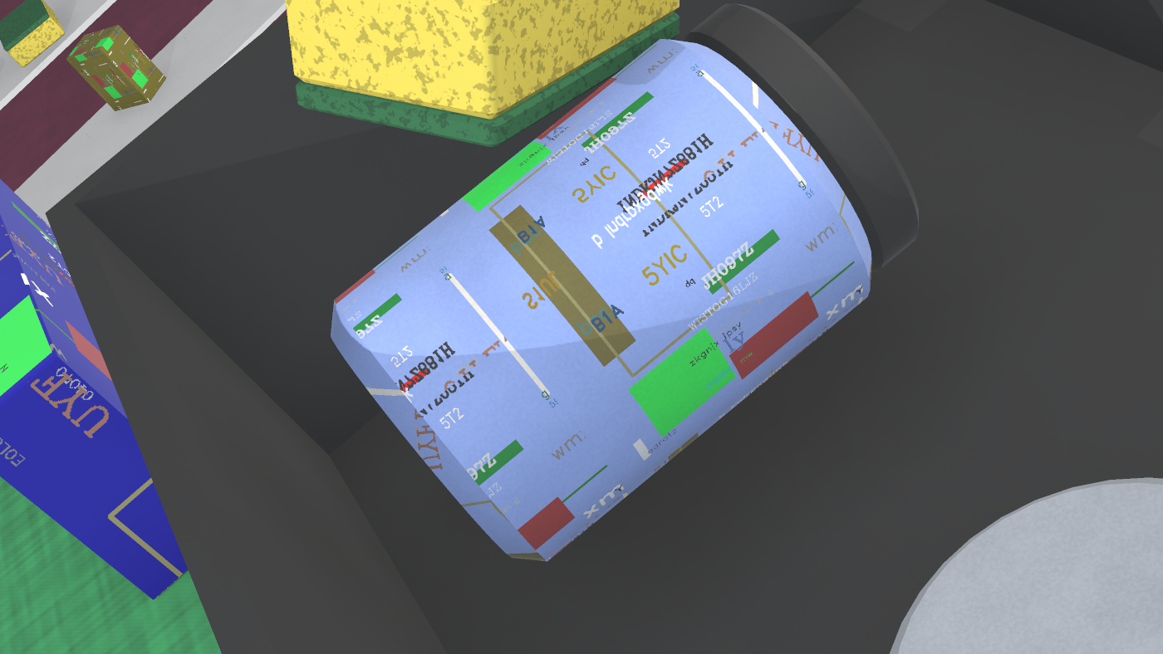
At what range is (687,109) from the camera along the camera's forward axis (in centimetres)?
35.3

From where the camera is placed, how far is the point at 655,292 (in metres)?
0.35

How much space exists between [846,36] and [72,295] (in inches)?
10.97

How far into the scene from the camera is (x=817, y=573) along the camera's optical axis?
369 millimetres

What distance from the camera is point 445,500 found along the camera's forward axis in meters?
0.46

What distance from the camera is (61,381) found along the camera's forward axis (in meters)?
0.46

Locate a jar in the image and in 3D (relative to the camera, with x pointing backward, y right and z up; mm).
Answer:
(629, 277), at (-345, 10, 11)

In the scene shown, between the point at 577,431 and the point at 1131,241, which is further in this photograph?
the point at 1131,241

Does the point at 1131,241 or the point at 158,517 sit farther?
the point at 158,517

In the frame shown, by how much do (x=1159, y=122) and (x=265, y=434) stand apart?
0.812ft

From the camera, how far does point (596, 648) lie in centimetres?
39.0

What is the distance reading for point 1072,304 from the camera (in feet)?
1.26

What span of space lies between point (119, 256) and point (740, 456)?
17.8cm

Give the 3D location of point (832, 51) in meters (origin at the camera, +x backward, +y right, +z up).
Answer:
(-0.504, 0.080, 0.088)

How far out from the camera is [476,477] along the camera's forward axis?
343mm

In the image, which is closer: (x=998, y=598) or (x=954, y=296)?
(x=998, y=598)

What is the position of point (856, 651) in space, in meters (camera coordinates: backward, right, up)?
(-0.349, 0.061, -0.071)

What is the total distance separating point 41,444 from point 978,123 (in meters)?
0.29
